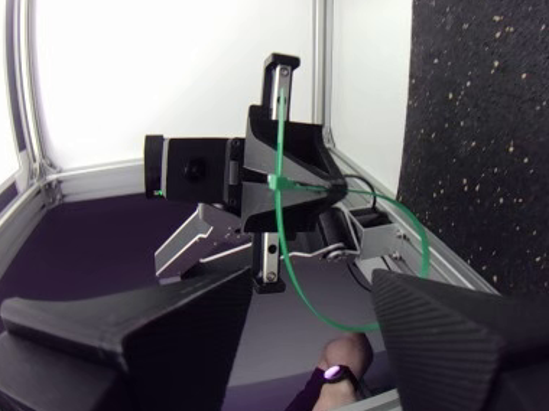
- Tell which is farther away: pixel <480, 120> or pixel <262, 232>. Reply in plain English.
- Of pixel <480, 120> and pixel <262, 232>, the camera is farther from pixel <480, 120>.
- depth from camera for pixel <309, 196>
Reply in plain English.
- Along the camera's viewing axis, pixel <309, 196> is 0.142 m out.
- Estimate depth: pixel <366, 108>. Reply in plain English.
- Pixel <366, 108> is at a depth of 0.597 m.
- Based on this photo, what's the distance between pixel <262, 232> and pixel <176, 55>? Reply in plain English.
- Between pixel <262, 232> and pixel <176, 55>, the distance is 0.632 m.
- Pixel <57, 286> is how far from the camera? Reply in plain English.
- The z-distance from the camera to pixel <57, 286> is 1.334 m.
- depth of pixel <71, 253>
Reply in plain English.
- Pixel <71, 253> lies at roughly 1.530 m from the camera.
